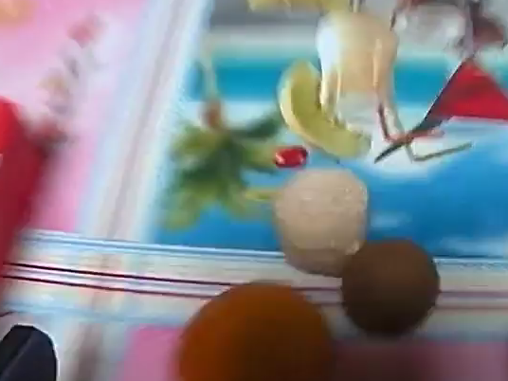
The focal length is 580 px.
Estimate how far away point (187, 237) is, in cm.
14.4
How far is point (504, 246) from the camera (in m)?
0.141
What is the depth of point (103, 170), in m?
0.156
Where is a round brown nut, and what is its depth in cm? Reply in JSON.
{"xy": [392, 276], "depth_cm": 11.6}
